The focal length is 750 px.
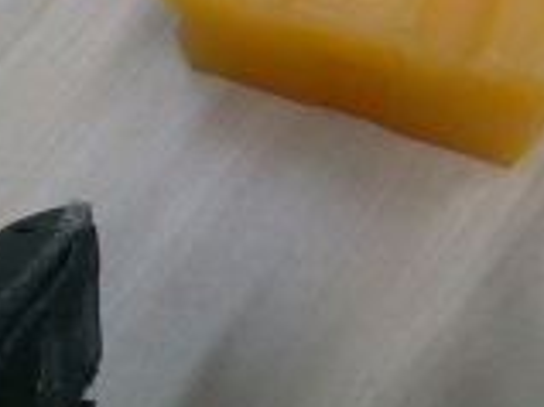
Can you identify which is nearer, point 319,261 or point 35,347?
point 35,347

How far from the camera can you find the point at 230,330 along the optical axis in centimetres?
13.3

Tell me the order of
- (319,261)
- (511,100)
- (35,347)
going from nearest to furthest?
(35,347) → (511,100) → (319,261)

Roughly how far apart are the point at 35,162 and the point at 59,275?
0.069m

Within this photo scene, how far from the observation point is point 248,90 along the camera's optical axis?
0.149 meters

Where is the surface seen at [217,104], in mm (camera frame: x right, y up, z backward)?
(-11, 20, -149)

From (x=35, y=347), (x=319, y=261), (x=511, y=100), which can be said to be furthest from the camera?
(x=319, y=261)

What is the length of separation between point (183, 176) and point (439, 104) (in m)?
0.051

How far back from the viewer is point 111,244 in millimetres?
141

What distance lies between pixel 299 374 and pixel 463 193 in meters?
0.045

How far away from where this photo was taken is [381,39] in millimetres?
117

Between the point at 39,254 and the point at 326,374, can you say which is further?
the point at 326,374

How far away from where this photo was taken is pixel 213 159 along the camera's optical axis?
144mm

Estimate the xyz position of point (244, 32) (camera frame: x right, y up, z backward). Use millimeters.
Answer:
(-5, 29, -127)

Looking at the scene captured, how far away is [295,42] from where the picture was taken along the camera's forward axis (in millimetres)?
124

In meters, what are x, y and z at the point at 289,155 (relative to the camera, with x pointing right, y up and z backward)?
(0.003, 0.009, -0.143)

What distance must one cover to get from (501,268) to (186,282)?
0.057 metres

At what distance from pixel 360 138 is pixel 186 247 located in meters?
0.039

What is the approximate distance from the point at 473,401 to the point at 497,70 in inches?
2.17

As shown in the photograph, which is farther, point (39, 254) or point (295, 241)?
point (295, 241)

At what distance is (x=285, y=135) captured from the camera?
5.71 inches

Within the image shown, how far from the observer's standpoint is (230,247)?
0.452ft

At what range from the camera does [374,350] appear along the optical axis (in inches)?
5.08
